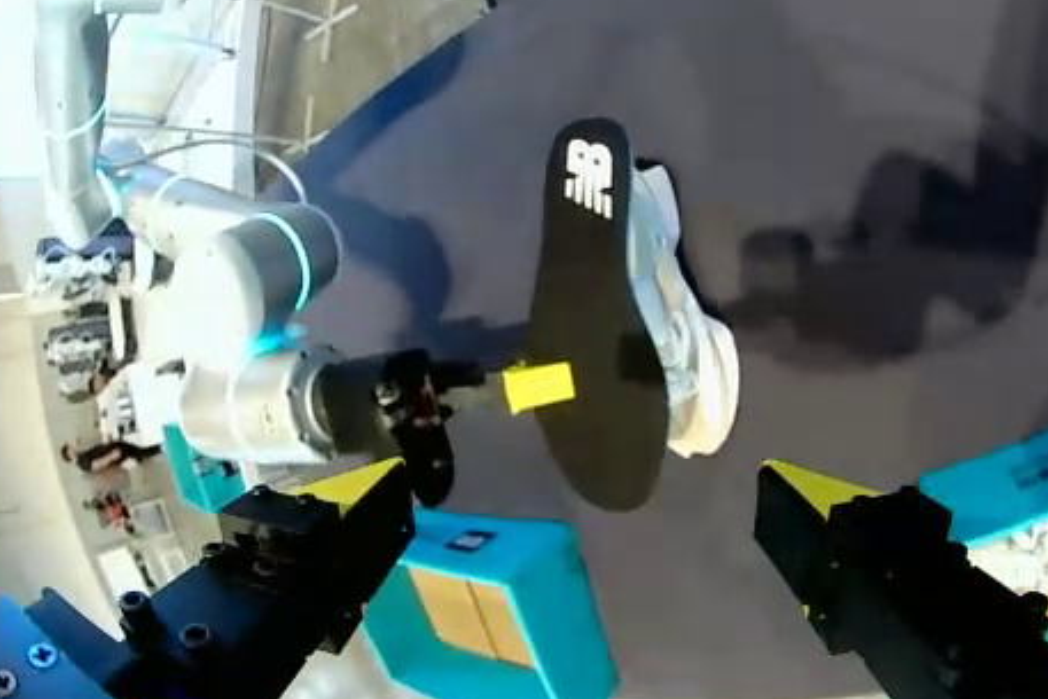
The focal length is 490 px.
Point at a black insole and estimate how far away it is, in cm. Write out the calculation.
Location: (606, 434)
Endpoints: (527, 326), (636, 310)
Apparent size = sqrt((636 - 527)^2 + (326 - 310)^2) = 110 px
Real size ≈ 7.0 cm
Depth = focal length * real size / apparent size = 490 * 7.0 / 110 = 31.2 cm
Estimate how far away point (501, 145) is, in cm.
55.6
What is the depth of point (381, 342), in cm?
67.4
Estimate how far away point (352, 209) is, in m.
0.694
